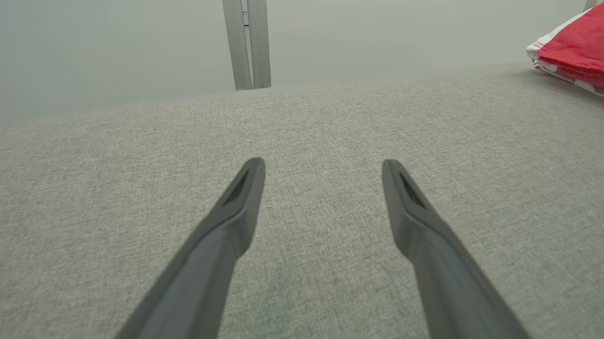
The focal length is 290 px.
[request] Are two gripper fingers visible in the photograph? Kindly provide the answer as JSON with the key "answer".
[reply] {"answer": "yes"}
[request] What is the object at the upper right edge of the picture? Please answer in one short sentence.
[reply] It appears to be a folded red and white cloth.
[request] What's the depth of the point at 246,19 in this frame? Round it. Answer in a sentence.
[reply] It's 55 cm away.
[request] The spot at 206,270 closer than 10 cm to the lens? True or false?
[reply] true
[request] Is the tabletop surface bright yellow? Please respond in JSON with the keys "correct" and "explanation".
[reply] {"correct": false, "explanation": "The surface is not bright yellow; it is a muted grey."}
